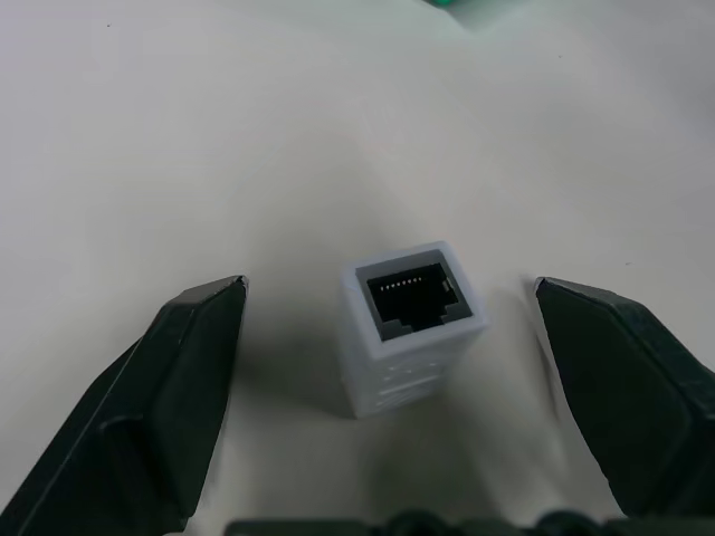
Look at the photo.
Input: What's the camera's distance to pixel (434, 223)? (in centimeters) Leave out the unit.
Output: 12.4
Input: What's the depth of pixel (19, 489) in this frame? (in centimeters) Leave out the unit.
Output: 5.3
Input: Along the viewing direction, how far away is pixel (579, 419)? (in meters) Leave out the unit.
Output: 0.083
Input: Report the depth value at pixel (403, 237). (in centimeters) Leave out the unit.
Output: 12.1
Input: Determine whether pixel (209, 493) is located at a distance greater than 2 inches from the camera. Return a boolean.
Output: True
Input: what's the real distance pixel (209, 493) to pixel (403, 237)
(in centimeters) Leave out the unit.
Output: 7.6
